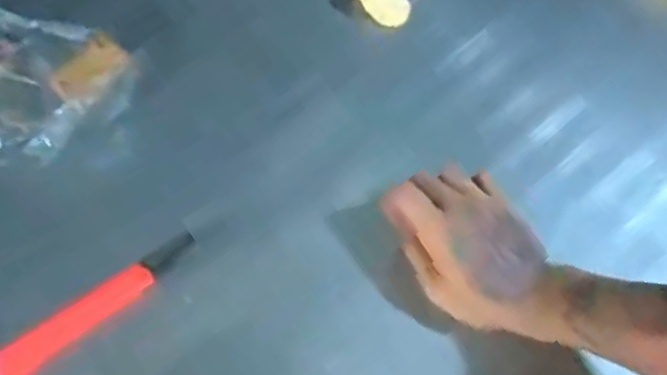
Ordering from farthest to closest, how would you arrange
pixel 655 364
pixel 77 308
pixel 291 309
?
pixel 291 309 > pixel 77 308 > pixel 655 364

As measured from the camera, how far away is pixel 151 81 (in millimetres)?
602

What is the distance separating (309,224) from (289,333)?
10.6 cm

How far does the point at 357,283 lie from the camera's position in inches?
24.16

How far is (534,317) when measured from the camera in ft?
1.418

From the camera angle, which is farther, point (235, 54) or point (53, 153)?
point (235, 54)

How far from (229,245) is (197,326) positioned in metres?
0.080

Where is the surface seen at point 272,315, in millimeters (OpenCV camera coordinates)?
(-54, 118, 587)

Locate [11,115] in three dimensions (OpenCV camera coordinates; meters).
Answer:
(-0.290, -0.066, 0.600)

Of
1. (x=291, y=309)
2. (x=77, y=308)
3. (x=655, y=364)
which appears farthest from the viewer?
(x=291, y=309)

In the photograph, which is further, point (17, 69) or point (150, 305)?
point (17, 69)

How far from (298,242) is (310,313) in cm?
6.9

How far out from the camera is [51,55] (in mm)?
619

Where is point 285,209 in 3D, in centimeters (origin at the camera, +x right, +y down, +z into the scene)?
(-4.6, 2.1, 62.2)

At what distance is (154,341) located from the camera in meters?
0.541

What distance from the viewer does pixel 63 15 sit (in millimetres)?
798

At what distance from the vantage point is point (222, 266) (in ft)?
1.934

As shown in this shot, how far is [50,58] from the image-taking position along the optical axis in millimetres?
618

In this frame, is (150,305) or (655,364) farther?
(150,305)

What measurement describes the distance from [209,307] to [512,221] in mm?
278

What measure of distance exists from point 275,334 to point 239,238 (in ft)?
0.314

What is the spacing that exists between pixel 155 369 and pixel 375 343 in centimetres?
19.5

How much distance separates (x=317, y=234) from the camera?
620 millimetres
